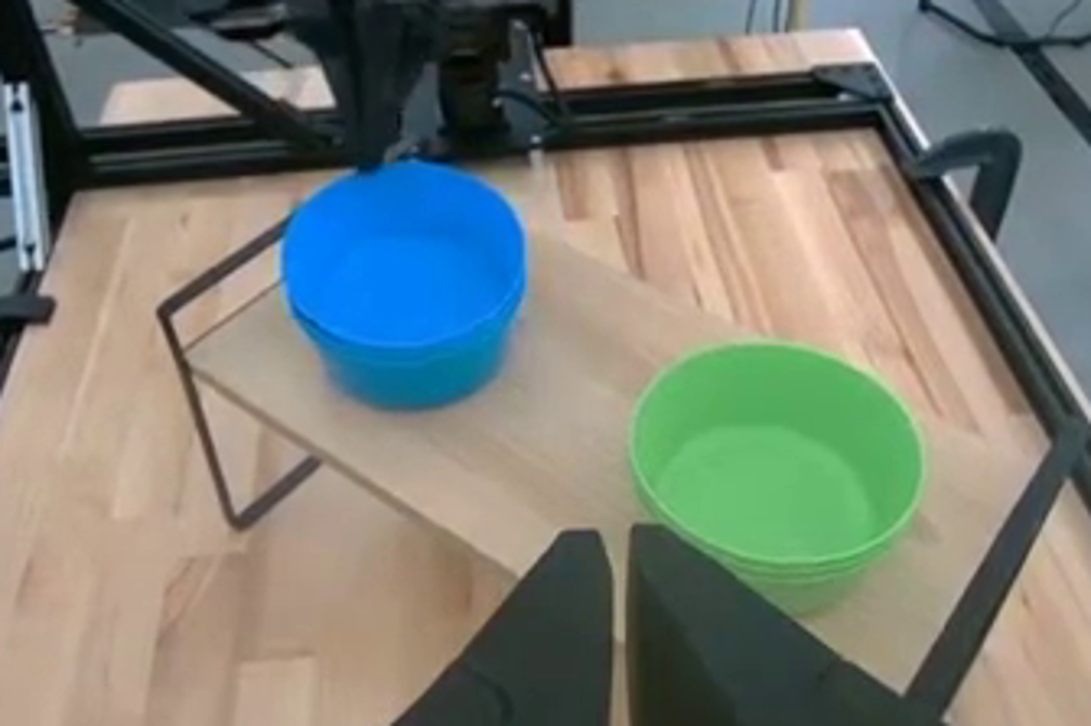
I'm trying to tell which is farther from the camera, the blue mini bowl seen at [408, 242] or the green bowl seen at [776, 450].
The blue mini bowl.
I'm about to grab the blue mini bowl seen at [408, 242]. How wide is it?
12.3 centimetres.
